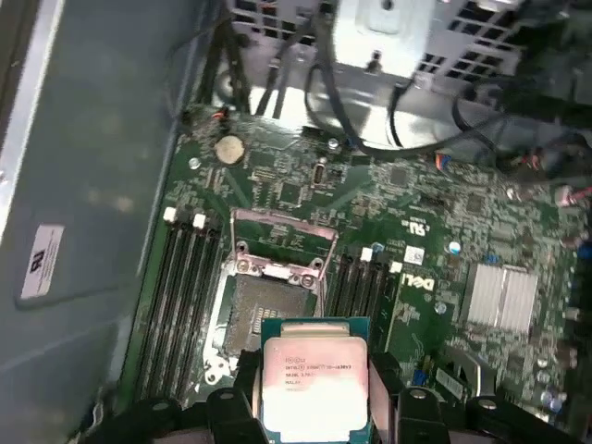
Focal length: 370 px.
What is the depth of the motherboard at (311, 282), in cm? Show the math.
True size ≈ 30.4 cm
Opposite edges: (151, 251), (563, 332)
Size in pixels = √((563 − 151)² + (332 − 251)²) = 420 px
Depth = focal length × true size ÷ size in pixels = 370 × 30.4 ÷ 420 = 26.8 cm
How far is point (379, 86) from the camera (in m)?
0.284
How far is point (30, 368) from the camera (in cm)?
16.4
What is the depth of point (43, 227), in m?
0.149
